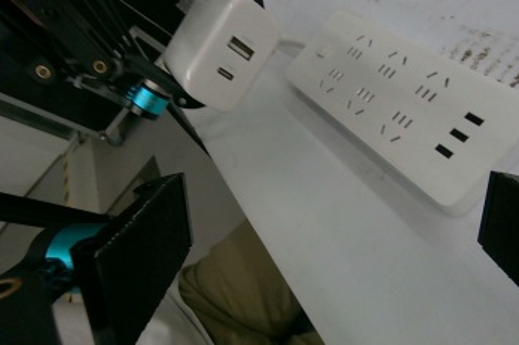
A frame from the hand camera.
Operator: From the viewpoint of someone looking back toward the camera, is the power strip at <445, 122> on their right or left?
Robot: Left.
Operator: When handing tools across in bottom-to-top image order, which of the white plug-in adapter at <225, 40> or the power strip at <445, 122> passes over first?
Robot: The power strip.
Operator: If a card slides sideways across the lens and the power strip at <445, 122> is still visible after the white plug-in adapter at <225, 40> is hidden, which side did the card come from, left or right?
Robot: Left.
